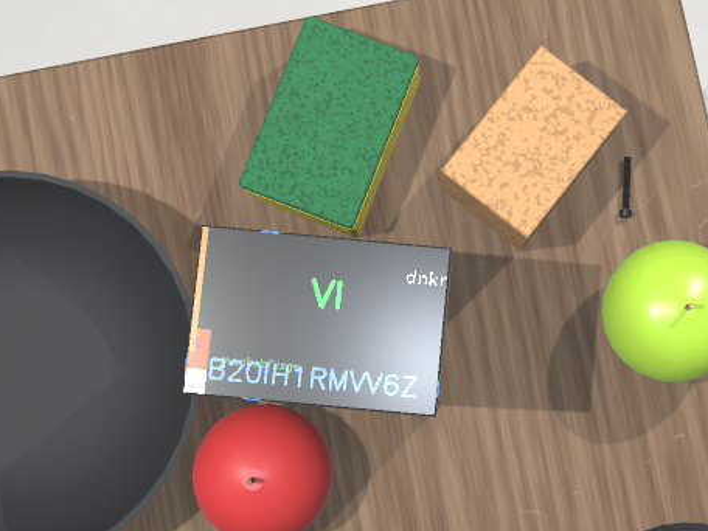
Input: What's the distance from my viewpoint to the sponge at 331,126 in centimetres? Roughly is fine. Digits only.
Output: 53
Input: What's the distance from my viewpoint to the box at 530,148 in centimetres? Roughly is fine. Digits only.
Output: 51
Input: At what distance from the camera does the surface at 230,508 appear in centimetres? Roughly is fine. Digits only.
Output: 51
